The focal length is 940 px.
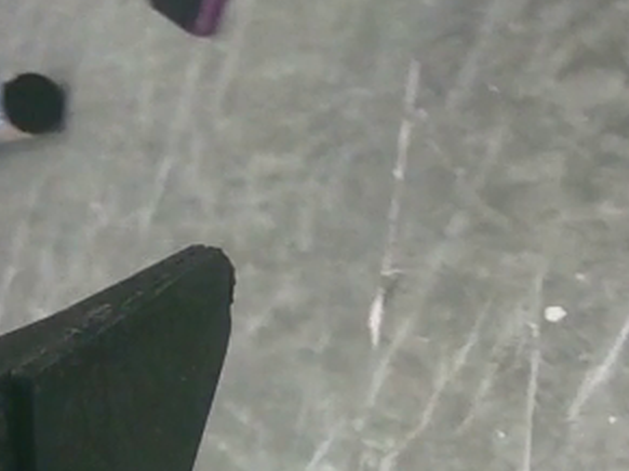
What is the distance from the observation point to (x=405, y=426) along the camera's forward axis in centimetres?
34.9

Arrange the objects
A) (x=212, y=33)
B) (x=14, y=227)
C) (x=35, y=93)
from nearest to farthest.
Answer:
(x=212, y=33), (x=35, y=93), (x=14, y=227)

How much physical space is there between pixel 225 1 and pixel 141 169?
0.11 metres

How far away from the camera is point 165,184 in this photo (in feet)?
1.66

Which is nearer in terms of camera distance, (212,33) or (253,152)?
(253,152)

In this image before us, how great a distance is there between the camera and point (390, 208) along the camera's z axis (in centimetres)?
36.2

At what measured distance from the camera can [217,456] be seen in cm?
45.0

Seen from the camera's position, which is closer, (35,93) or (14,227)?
(35,93)

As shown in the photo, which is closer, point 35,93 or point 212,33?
point 212,33

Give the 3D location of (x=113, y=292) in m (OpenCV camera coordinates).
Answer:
(-0.025, 0.007, 0.130)

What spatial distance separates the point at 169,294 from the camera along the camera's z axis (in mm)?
133

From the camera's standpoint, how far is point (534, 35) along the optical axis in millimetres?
306

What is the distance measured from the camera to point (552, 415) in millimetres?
293

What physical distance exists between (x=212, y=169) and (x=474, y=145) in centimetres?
17.6

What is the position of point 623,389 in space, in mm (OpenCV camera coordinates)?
(91, 47, 271)

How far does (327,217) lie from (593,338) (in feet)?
0.47

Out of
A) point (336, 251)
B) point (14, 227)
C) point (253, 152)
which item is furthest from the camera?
point (14, 227)

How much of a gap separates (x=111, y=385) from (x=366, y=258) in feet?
0.85

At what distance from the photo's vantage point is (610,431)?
27.5 centimetres

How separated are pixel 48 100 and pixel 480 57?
0.35m

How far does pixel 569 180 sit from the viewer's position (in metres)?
0.29

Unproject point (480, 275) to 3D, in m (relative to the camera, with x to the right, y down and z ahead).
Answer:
(0.057, 0.014, 0.321)
